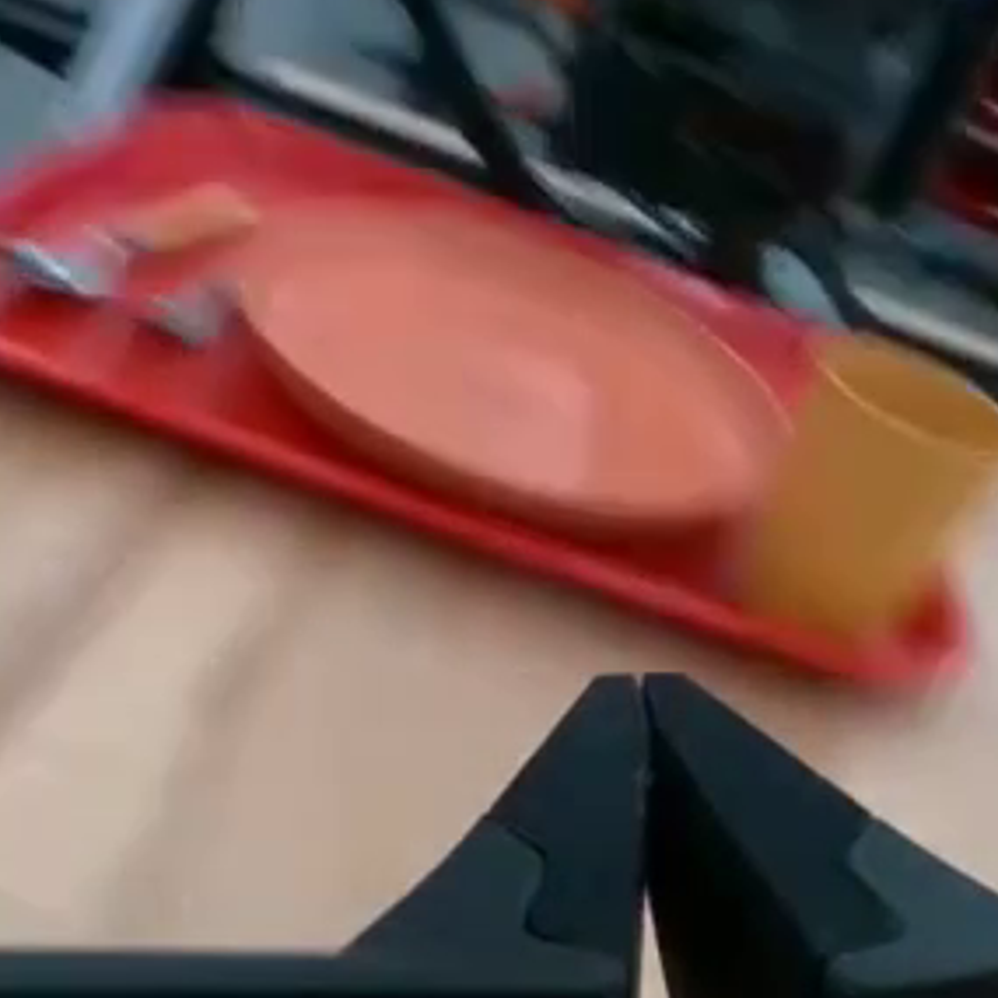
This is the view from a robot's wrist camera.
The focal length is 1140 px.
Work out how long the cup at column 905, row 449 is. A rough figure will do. 105 mm
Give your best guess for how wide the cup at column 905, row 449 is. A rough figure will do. 63 mm
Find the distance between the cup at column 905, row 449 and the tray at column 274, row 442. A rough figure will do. 208 mm
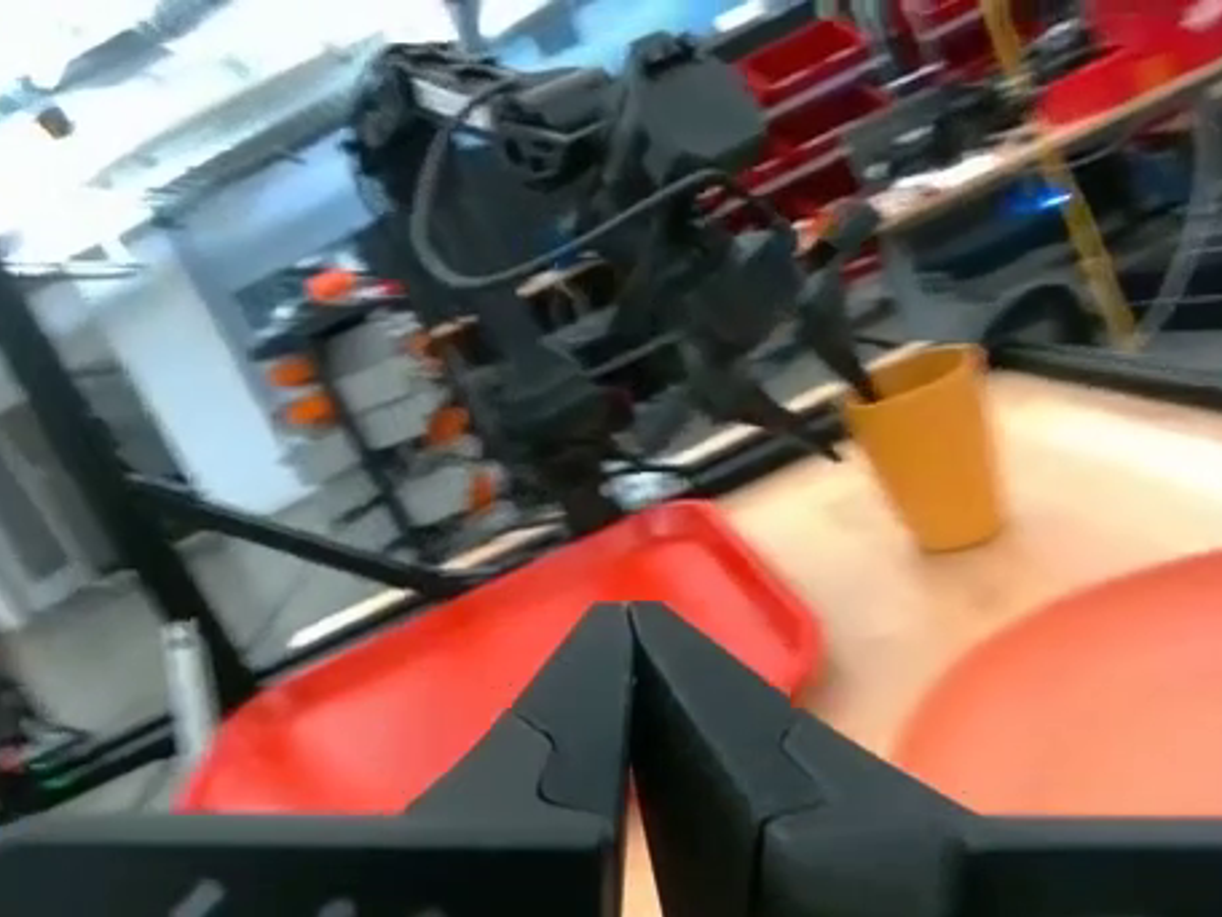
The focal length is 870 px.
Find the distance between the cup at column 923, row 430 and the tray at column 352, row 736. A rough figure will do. 429 mm
